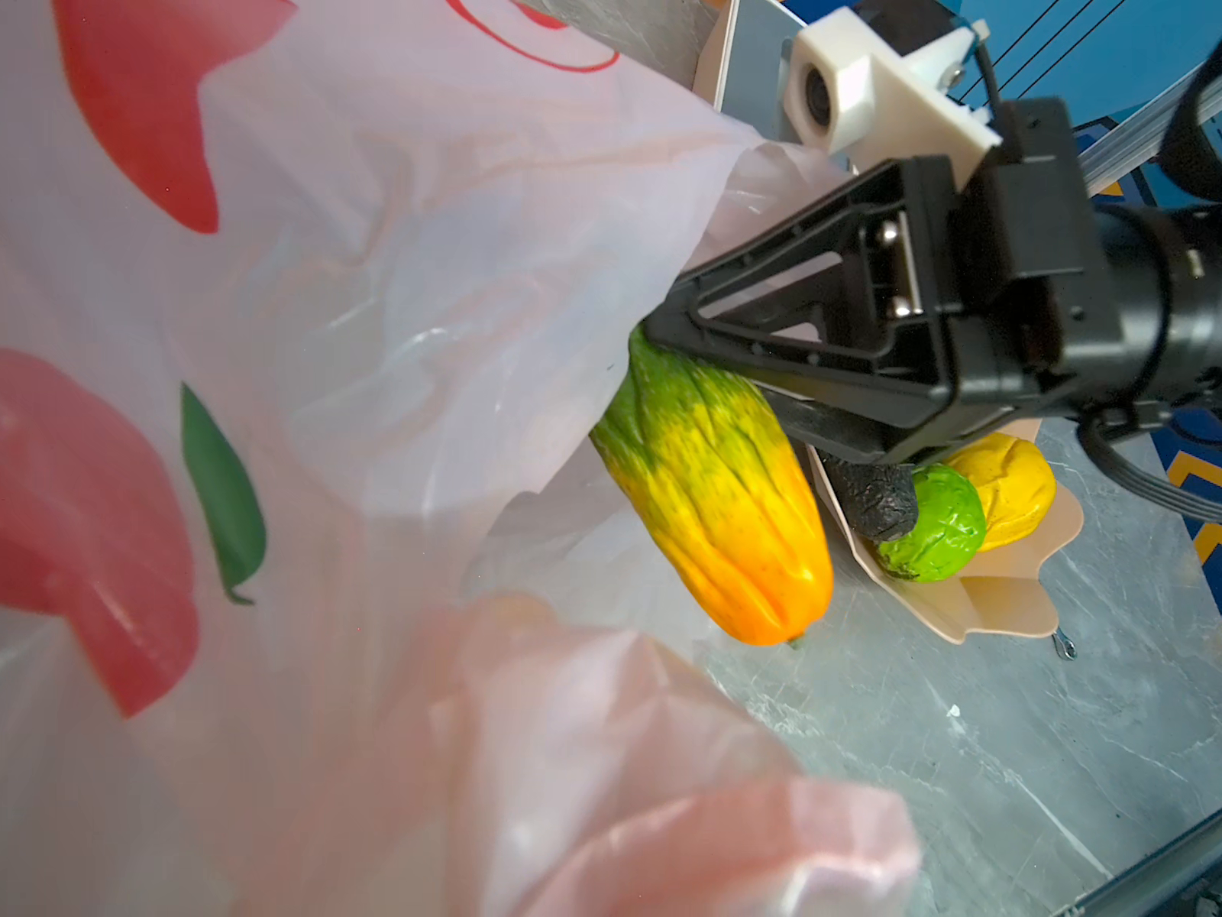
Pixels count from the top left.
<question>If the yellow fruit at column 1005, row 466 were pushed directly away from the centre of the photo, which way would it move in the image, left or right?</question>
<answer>right</answer>
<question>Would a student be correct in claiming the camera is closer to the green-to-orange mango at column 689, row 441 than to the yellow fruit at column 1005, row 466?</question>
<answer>yes</answer>
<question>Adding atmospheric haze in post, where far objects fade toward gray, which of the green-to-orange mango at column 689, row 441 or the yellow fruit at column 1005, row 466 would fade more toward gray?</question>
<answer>the yellow fruit</answer>
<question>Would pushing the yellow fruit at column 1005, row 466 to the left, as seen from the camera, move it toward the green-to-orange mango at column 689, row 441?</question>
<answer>yes</answer>
